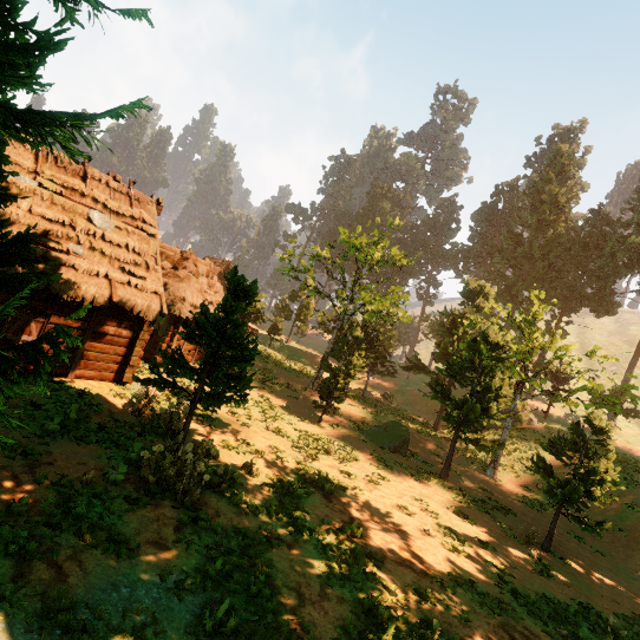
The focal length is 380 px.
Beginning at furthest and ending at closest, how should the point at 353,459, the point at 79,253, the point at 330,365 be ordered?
1. the point at 330,365
2. the point at 353,459
3. the point at 79,253

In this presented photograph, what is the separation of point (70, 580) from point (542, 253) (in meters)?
52.7

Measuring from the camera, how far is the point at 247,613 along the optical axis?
7.18 meters

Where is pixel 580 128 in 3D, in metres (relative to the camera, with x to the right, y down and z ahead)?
(40.06, -29.65, 57.62)

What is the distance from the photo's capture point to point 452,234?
6482cm

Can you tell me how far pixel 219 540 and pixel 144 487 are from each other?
2.44 metres

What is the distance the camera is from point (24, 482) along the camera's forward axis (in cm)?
831

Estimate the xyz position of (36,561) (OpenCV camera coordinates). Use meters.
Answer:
(-4.79, 4.05, 6.47)

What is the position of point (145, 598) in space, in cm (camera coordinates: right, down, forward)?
(-300, 475, 664)

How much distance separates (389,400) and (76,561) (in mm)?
33100

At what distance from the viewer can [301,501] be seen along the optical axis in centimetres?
1245

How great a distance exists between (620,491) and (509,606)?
17693 millimetres

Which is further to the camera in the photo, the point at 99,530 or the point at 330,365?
the point at 330,365

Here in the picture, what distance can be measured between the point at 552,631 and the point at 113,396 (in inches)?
607

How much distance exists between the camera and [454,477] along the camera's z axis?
21.8 metres

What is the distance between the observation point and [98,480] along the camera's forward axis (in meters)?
9.37

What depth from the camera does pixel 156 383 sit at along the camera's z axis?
11921 millimetres

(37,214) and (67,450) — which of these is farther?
(37,214)

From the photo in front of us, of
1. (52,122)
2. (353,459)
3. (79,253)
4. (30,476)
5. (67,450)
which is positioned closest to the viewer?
(52,122)

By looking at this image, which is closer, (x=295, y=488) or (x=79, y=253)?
(x=295, y=488)

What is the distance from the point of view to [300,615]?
754cm

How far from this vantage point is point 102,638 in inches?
223

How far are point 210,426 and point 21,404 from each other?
6.59m
